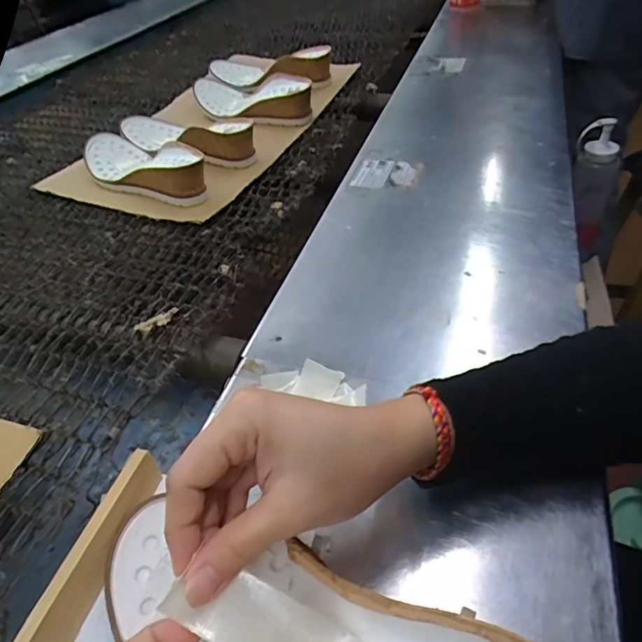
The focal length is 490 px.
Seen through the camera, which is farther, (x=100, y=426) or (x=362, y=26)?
(x=362, y=26)

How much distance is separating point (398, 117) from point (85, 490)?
649 mm

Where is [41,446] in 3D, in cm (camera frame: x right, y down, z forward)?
(-21.4, 9.6, 37.3)

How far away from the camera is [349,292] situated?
44.3 centimetres

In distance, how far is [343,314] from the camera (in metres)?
0.419

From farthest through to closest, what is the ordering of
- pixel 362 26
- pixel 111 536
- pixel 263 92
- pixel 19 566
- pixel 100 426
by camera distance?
1. pixel 362 26
2. pixel 263 92
3. pixel 100 426
4. pixel 19 566
5. pixel 111 536

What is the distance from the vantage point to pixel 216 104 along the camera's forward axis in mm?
836

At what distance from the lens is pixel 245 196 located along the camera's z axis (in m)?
0.666

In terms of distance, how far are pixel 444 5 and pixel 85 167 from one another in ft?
3.113

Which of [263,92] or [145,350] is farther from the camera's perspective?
[263,92]

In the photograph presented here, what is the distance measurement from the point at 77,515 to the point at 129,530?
112 millimetres

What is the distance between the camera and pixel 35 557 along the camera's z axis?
312 millimetres

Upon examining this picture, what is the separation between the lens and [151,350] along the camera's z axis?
425 millimetres

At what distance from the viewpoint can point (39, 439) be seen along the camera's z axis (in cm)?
37.5

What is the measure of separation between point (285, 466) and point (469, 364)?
0.214m

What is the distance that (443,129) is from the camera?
2.274ft

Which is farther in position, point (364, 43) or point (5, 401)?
point (364, 43)

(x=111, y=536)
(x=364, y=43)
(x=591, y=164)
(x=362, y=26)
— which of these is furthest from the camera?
(x=362, y=26)

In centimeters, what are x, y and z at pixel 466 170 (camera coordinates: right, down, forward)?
(17.7, -18.3, 59.0)

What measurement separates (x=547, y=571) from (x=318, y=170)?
1.891ft

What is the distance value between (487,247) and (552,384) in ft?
0.751

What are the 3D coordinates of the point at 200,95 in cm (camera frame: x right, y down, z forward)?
(-20.7, -38.7, 83.6)

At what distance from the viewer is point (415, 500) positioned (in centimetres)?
29.2
